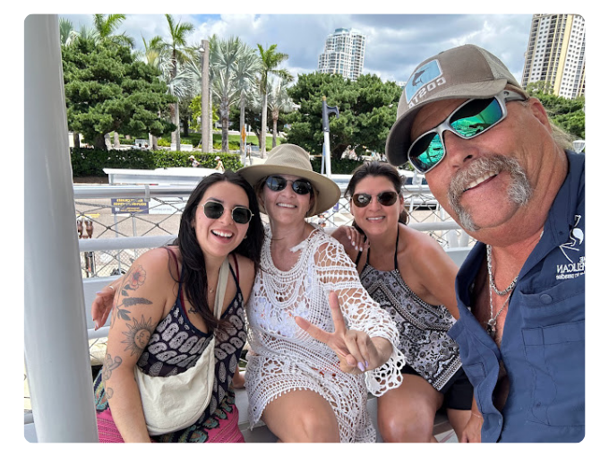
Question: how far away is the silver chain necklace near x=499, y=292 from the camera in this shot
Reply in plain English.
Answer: Roughly 721 mm.

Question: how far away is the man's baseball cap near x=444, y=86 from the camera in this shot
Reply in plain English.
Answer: Roughly 626 mm.

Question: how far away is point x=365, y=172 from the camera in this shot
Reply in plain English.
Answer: Roughly 1007 mm.

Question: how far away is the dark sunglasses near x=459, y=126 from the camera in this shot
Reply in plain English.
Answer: Roughly 635 mm.

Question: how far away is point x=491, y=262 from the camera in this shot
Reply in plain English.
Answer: Roughly 744 mm.

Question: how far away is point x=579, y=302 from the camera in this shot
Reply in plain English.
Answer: Roughly 567 mm.

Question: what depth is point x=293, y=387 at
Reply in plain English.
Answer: About 827 mm from the camera.

